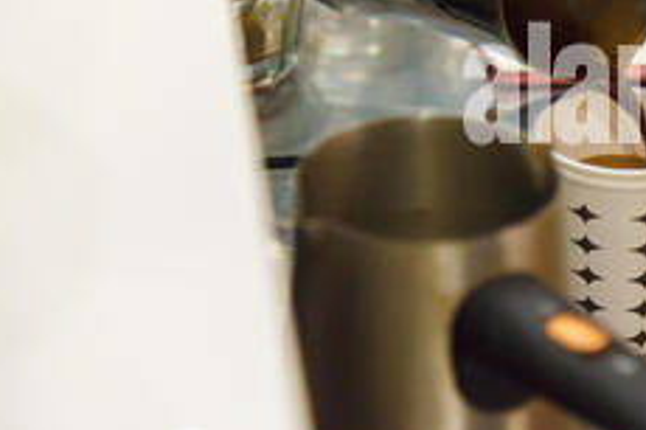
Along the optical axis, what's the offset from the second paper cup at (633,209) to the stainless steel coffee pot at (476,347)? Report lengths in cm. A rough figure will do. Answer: -24 cm.
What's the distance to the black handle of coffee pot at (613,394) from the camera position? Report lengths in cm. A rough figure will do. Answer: 68 cm.
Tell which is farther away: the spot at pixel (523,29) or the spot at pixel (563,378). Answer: The spot at pixel (523,29).
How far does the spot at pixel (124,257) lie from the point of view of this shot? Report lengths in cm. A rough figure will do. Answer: 67 cm.
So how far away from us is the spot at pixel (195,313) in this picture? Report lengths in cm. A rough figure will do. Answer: 66 cm.
